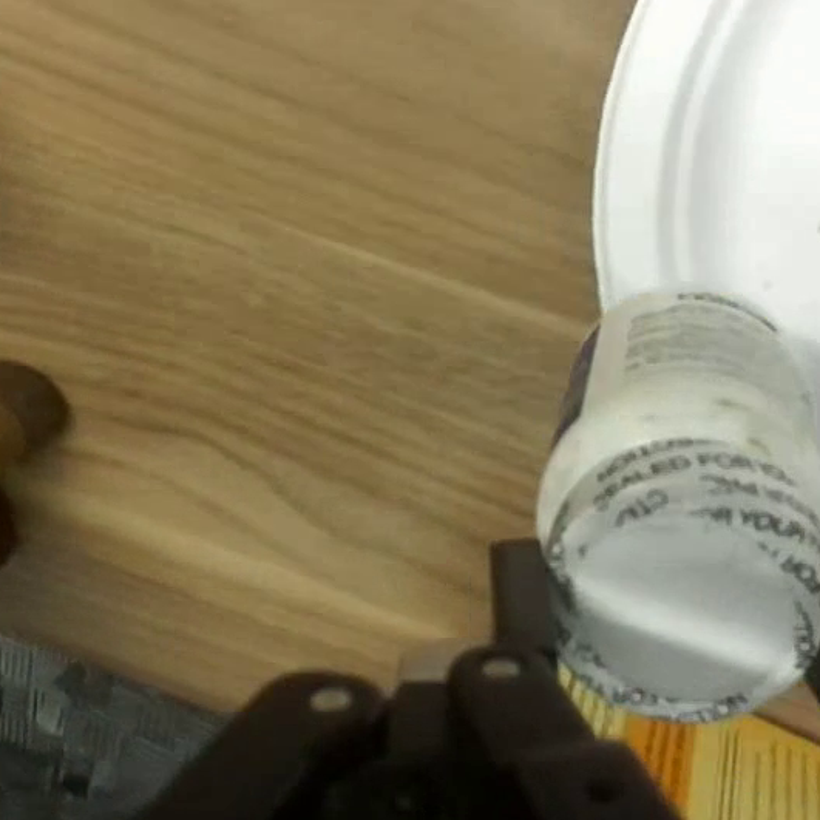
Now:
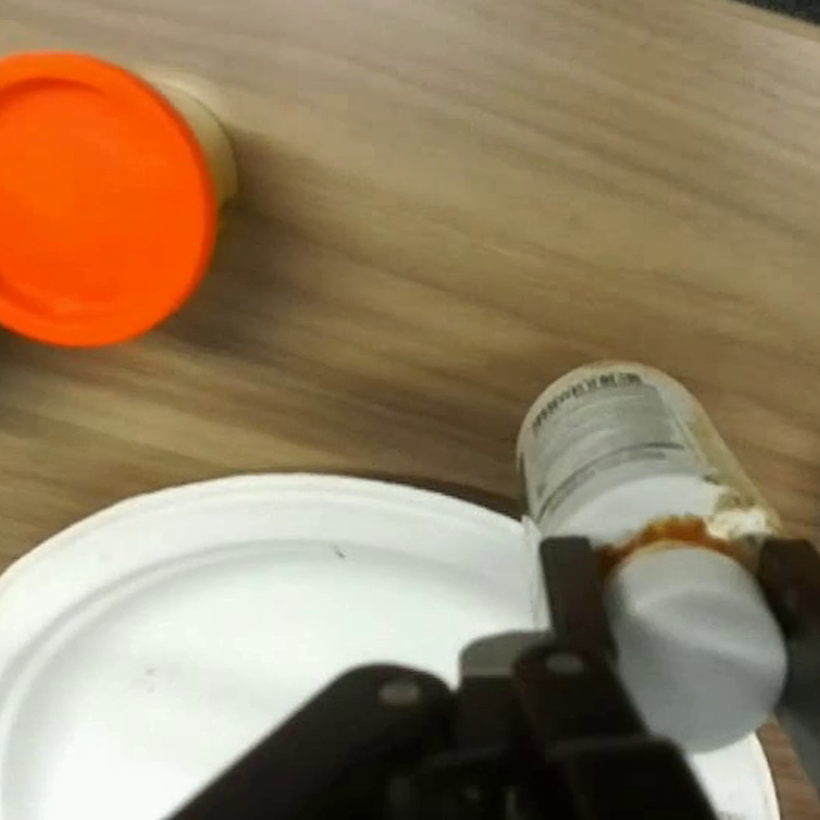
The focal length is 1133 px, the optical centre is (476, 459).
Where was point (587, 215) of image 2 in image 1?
out of view
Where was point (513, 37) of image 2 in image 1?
out of view
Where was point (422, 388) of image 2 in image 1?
out of view
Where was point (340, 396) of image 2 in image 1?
out of view
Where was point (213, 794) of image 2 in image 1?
on the gripper
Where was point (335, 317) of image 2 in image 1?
out of view
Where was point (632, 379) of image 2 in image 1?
out of view
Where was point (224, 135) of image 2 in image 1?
out of view
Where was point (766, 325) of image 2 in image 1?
out of view
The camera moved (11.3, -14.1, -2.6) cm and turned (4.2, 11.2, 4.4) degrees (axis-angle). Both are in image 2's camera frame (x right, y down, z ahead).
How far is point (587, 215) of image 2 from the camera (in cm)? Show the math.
Match in image 1: out of view, so can't triangulate
Depth ≈ 25.1 cm
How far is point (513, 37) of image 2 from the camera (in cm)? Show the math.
Match in image 1: out of view, so can't triangulate
Depth ≈ 23.9 cm
